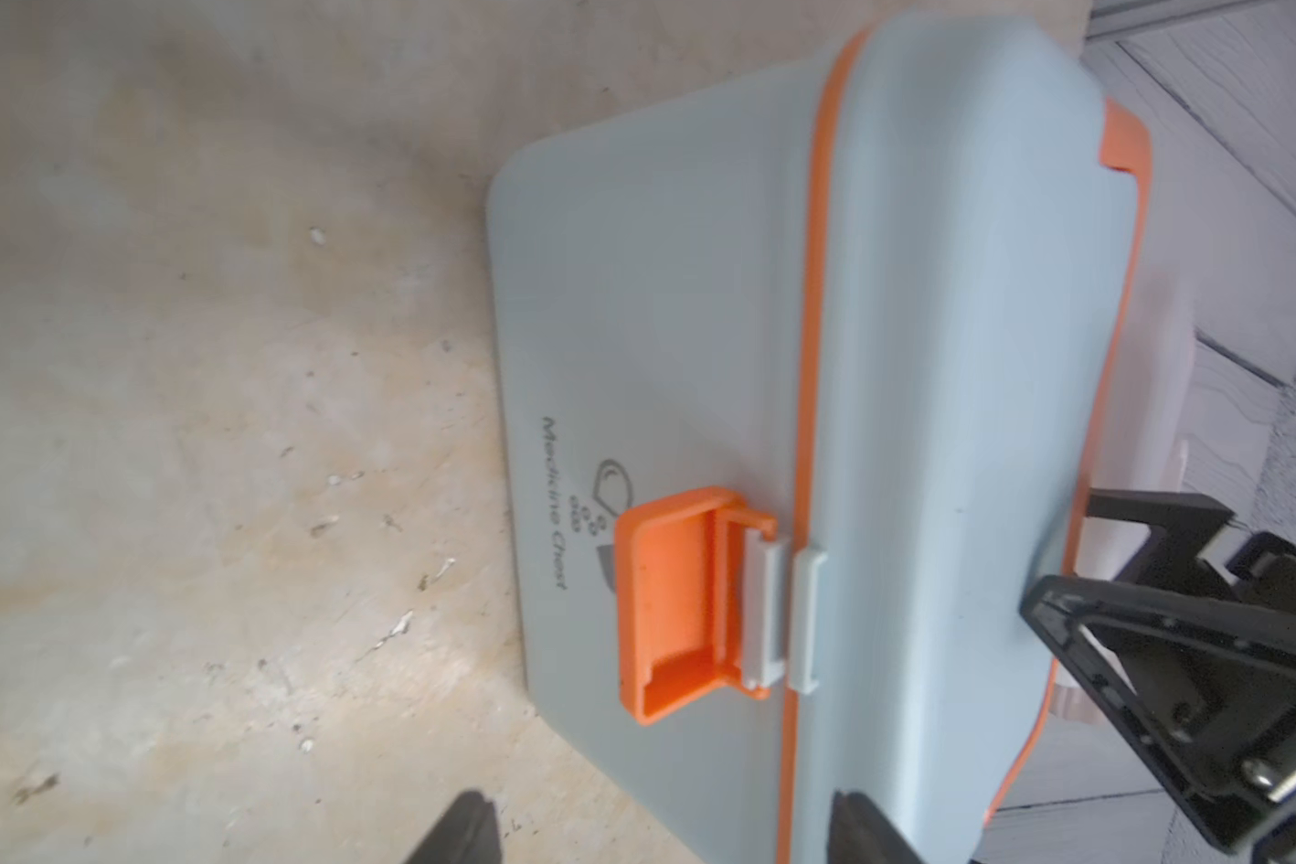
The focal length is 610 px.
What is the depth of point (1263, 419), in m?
0.573
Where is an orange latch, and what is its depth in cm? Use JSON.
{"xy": [682, 537], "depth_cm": 13.6}
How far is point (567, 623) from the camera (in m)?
0.211
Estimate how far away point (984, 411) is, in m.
0.119
